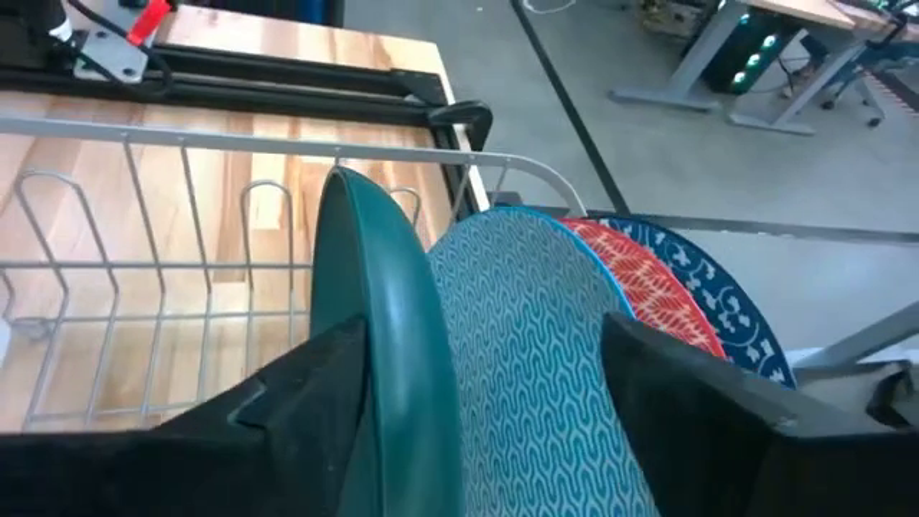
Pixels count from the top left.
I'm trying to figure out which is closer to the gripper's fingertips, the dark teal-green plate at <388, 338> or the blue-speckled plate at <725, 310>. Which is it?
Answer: the dark teal-green plate
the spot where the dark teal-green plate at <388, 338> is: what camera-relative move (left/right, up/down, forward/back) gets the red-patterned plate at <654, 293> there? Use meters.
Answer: left: 0.090m / down: 0.003m / back: 0.076m
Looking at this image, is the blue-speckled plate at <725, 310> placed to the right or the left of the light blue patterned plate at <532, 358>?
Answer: right
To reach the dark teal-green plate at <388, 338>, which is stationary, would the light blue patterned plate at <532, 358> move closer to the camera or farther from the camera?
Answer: closer
